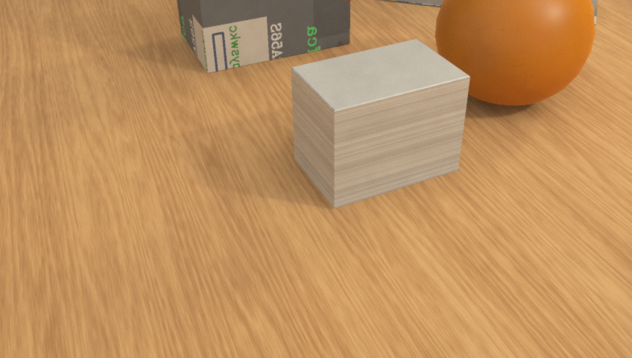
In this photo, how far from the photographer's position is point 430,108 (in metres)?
0.311

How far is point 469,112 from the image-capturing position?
1.268 ft

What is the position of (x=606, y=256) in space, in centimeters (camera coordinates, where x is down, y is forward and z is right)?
(3.2, 29.0, 12.1)

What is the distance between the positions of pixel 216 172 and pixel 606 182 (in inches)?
7.38

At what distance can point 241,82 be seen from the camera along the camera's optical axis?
0.419m

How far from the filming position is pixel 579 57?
13.99 inches

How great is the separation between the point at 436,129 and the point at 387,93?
0.035m

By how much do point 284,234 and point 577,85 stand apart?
0.213 meters

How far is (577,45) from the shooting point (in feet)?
1.145

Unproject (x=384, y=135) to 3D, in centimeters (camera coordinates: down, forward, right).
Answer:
(-1.9, 30.7, 3.0)

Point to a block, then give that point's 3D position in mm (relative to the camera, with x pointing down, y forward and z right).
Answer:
(378, 120), at (-25, 301, 27)

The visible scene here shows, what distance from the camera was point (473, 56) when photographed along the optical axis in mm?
355

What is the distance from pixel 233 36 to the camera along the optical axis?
42.2cm

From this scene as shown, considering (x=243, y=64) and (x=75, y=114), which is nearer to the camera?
(x=75, y=114)

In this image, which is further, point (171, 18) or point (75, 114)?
point (171, 18)

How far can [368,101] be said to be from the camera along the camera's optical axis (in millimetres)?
294

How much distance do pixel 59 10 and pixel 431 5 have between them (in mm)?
273

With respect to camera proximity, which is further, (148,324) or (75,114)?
(75,114)
